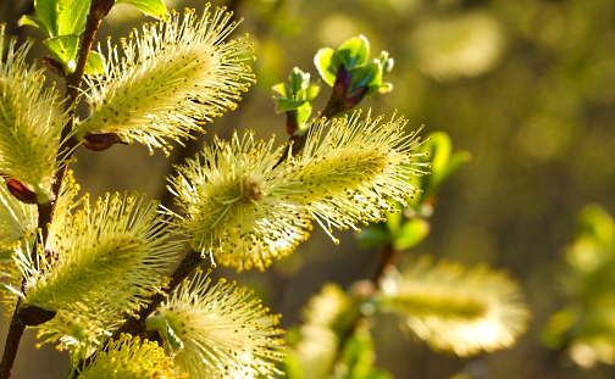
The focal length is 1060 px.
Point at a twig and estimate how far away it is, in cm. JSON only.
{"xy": [154, 301], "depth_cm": 19.2}
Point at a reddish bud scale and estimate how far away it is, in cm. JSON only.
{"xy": [101, 140], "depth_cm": 18.4}
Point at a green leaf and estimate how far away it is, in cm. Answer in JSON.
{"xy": [64, 50], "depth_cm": 18.4}
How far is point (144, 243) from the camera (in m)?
0.187
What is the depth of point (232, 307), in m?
0.199
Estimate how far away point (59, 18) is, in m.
0.188
